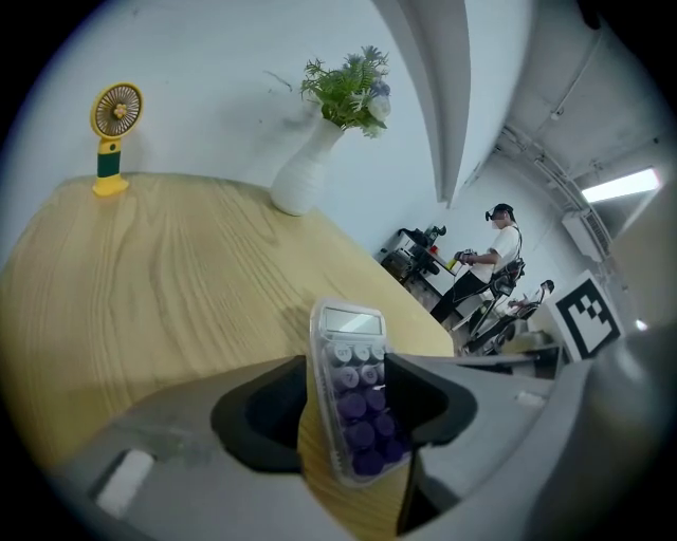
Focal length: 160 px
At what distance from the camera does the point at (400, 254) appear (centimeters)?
224.2
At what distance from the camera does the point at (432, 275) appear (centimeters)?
302.0
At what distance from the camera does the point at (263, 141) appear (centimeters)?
27.2
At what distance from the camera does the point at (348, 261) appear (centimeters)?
30.4
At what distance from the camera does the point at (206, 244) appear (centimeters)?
14.1
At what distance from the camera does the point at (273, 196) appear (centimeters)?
28.6
